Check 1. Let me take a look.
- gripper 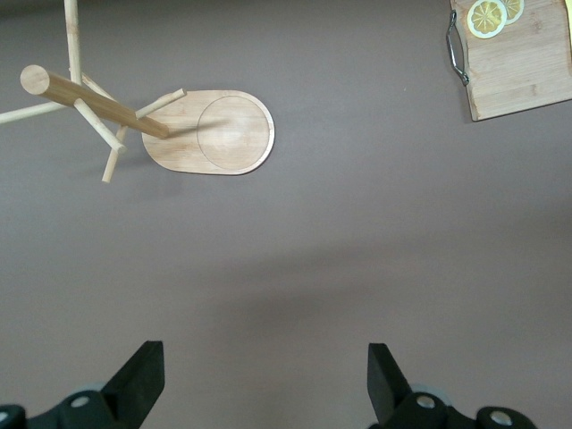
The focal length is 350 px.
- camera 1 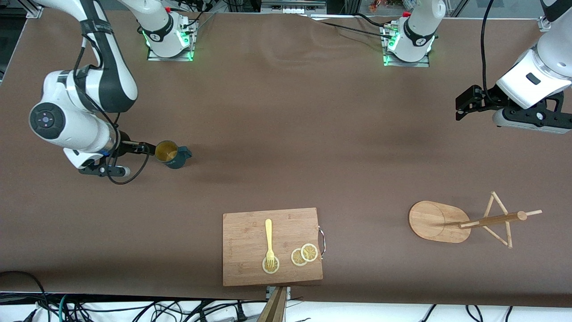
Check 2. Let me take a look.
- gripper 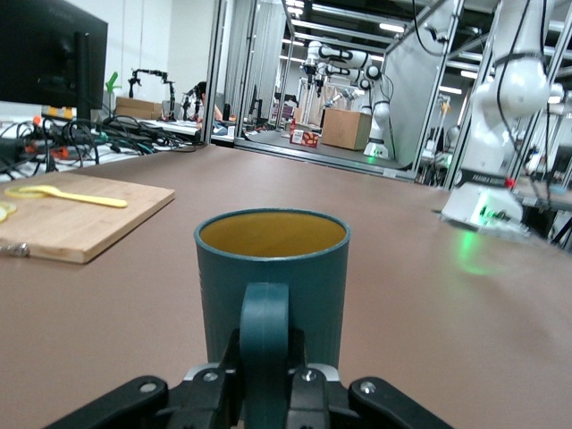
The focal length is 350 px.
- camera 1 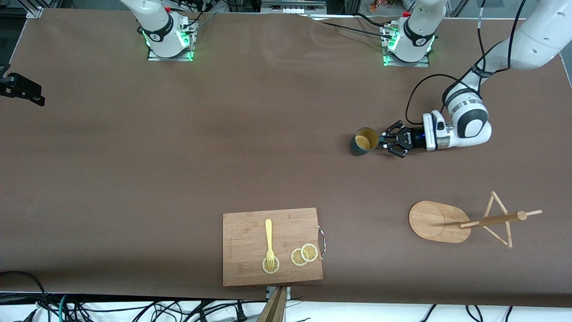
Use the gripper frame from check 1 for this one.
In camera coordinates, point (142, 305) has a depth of 23.8 in.
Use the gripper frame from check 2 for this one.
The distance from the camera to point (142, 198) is 23.9 in.
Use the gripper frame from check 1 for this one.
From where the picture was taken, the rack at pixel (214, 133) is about 22.3 in away.
